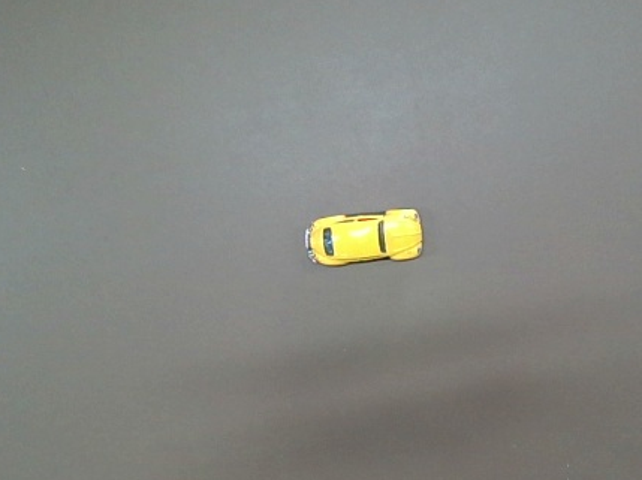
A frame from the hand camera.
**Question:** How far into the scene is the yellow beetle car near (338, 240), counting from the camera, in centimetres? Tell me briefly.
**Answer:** The distance between the lens and the yellow beetle car near (338, 240) is 53.4 cm.

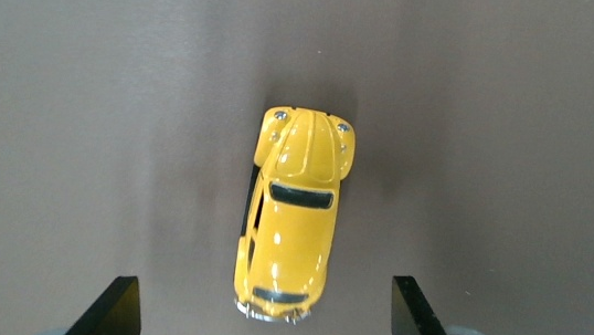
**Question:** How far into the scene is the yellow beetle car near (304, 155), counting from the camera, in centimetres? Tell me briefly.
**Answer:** The distance between the lens and the yellow beetle car near (304, 155) is 19.8 cm.

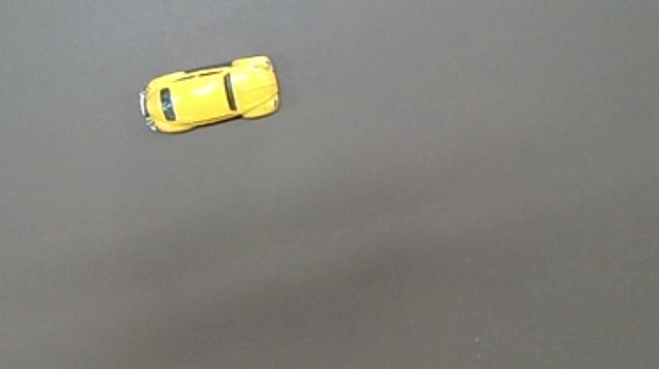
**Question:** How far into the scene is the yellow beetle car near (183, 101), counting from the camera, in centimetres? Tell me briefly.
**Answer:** The distance between the lens and the yellow beetle car near (183, 101) is 52.9 cm.

